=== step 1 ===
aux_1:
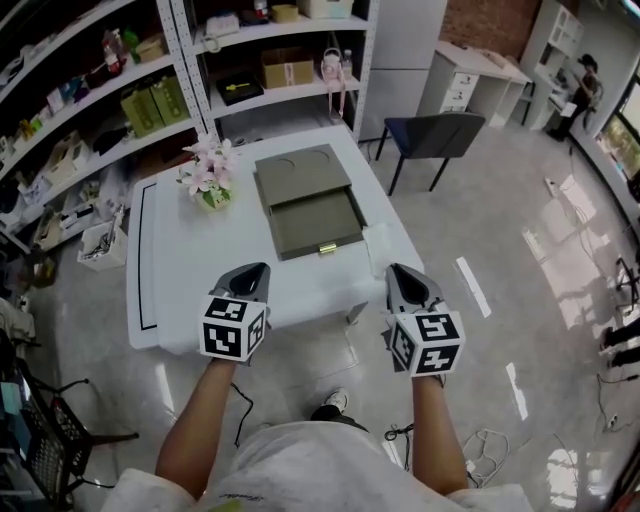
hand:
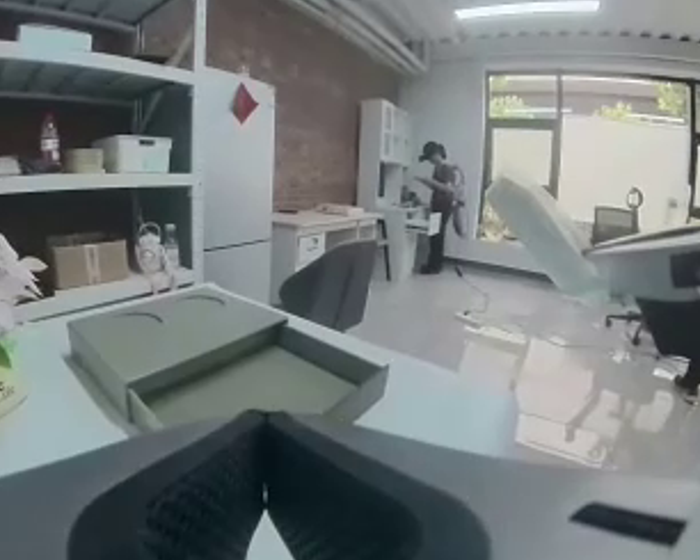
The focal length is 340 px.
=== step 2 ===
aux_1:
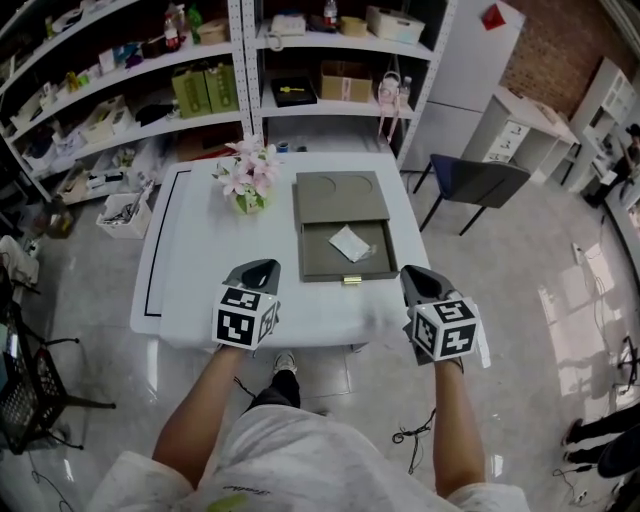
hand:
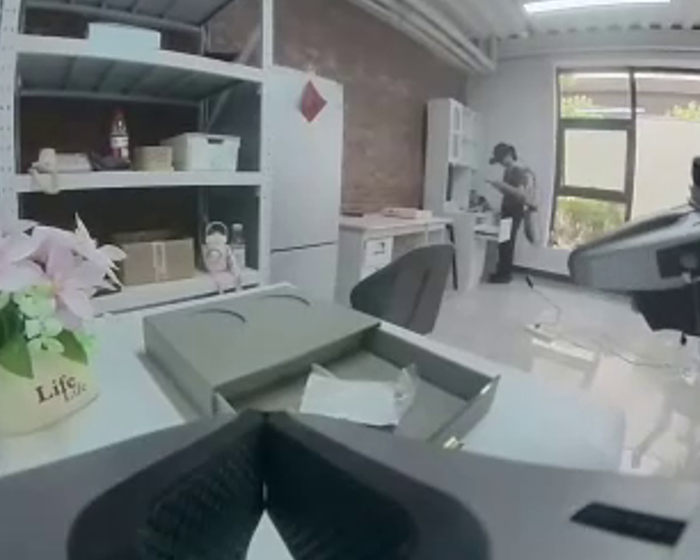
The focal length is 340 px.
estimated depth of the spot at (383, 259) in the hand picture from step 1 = 3.79 meters.
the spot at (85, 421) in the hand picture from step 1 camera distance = 0.26 meters.
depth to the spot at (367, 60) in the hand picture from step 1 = 3.56 meters.
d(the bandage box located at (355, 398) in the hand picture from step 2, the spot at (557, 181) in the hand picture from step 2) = 4.83 meters.
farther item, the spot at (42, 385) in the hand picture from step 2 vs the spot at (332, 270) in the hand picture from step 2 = The spot at (332, 270) in the hand picture from step 2.
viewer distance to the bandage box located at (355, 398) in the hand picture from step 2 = 0.34 meters.
